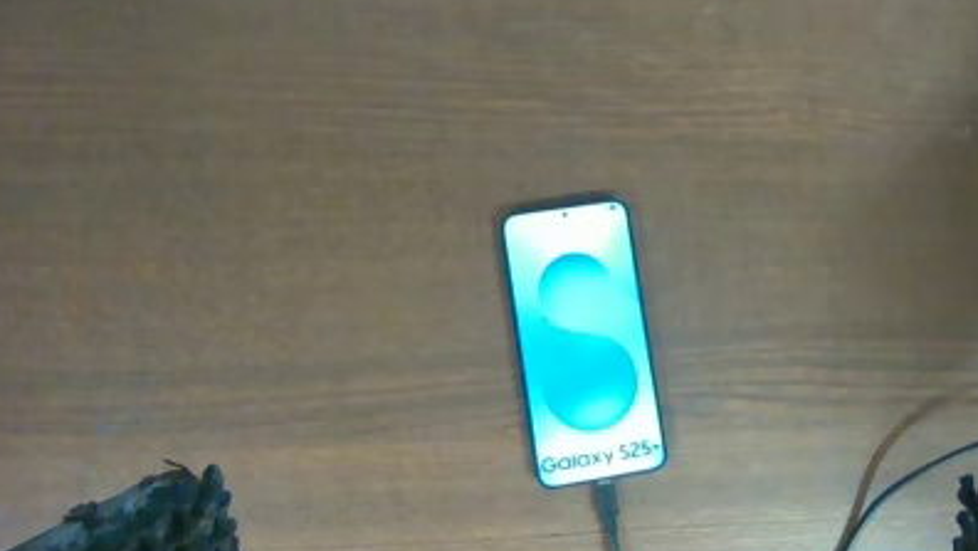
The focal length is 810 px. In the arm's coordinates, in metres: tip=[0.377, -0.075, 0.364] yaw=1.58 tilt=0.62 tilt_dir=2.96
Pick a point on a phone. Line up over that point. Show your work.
Phone: at (591, 394)
Spot straight below the gripper: (520, 393)
Gap right in the image ~ 0.040 m
Gap up in the image ~ 0.000 m
Image right, in the arm's axes = (cos(yaw), sin(yaw)) = (cos(1.58), sin(1.58)) = (-0.009, 1.000)
Image up, in the arm's axes = (-sin(yaw), cos(yaw)) = (-1.000, -0.009)
Move = gap right * image right + gap up * image up = 0.040 * (-0.009, 1.000) + 0.000 * (-1.000, -0.009) = (0.000, 0.040) m
Goal = tip + move = (0.377, -0.075) + (0.000, 0.040) = (0.377, -0.035) m
Length of the move = sqrt(0.000**2 + 0.040**2) = 0.040 m
Already lined up (within 0.02 m)? 0.040 >= 0.02, so no
